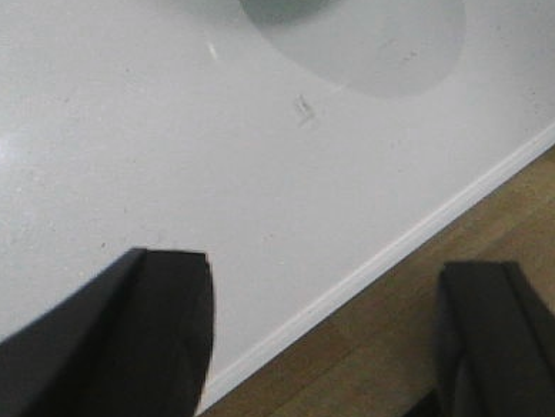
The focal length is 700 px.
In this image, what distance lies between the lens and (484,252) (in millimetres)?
1197

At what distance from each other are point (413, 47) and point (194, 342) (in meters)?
0.342

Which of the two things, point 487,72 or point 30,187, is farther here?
point 487,72

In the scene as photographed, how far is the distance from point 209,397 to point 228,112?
0.152m

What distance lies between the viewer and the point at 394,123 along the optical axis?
0.394m

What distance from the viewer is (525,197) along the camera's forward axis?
1229 mm

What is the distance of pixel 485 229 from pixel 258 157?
90.7 cm

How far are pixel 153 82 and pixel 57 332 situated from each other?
32.7 cm

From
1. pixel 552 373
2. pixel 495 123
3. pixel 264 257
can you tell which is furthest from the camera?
pixel 495 123

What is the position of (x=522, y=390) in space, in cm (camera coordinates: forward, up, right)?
(8.4, -2.2, 2.9)

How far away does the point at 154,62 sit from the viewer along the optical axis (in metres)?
0.406

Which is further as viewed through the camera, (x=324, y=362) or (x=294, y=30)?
(x=324, y=362)

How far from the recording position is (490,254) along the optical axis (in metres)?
1.195

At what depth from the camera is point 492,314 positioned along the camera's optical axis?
0.318ft

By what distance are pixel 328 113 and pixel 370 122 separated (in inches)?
0.95

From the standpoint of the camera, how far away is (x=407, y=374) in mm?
1094

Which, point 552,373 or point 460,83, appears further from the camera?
point 460,83

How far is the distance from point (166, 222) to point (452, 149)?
163 mm

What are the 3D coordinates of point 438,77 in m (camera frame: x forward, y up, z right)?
(0.404, 0.077, 0.095)

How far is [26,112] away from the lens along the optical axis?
395mm

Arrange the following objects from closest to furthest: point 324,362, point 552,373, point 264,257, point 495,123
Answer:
point 552,373, point 264,257, point 495,123, point 324,362

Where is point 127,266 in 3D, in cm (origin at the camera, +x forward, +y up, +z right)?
(10.8, -0.8, -2.2)

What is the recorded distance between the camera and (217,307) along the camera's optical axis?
1.182ft
